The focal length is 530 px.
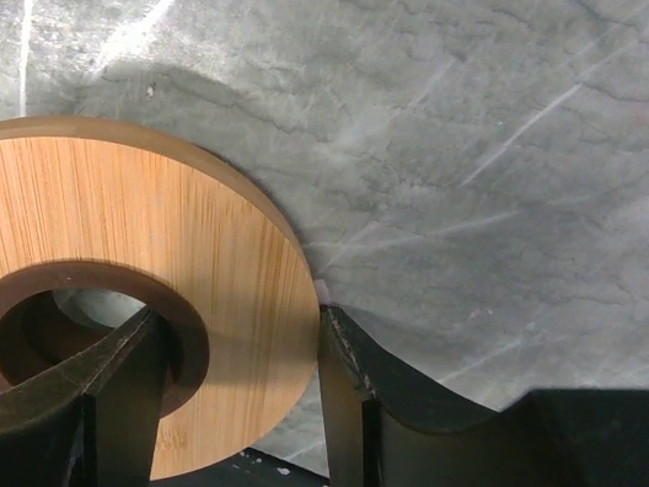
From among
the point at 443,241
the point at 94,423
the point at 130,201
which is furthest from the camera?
the point at 443,241

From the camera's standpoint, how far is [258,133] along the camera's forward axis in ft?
0.423

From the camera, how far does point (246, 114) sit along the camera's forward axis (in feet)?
0.415

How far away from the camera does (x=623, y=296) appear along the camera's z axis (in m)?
0.144

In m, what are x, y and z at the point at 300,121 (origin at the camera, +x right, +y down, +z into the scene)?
(-0.006, -0.029, 0.127)

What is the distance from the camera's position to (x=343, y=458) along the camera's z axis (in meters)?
0.101

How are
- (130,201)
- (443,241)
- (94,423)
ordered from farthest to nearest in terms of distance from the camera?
(443,241)
(130,201)
(94,423)

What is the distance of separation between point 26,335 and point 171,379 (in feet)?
0.139

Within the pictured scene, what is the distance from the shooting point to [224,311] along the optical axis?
0.425 feet

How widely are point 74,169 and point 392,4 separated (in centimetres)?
7.4

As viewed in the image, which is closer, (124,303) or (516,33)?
(516,33)

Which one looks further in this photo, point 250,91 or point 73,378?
point 250,91

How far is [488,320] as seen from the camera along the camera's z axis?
15.1 cm

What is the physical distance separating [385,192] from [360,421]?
0.066 meters

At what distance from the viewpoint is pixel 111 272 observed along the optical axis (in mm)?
118

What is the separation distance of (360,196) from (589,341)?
0.075 meters

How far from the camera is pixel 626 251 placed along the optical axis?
138 millimetres

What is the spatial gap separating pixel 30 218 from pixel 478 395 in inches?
5.26

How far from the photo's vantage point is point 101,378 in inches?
3.41

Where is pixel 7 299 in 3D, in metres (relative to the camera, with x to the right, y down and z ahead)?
(-0.075, 0.013, 0.118)

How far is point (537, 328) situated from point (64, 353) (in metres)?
0.134

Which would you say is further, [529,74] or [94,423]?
[529,74]

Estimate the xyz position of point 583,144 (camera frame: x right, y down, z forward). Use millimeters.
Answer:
(57, -22, 125)
